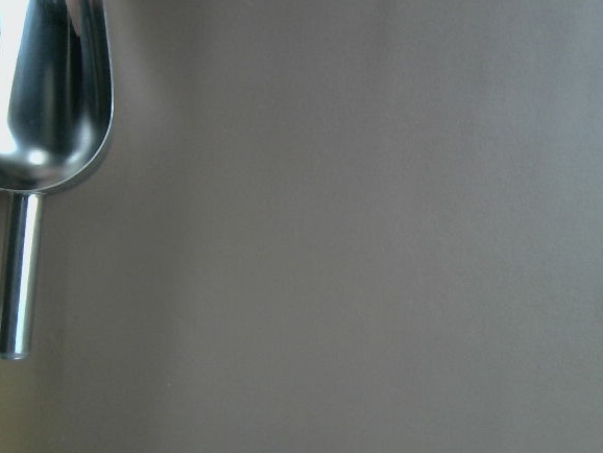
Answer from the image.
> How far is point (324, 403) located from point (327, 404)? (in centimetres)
It comes to 0.2 cm.
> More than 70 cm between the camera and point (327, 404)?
No
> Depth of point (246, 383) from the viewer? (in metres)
Looks like 0.349 m.
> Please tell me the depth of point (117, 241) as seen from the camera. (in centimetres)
Estimated at 33.5 cm.
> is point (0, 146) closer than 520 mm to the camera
Yes
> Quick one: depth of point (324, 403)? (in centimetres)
It's roughly 35.3 cm from the lens.
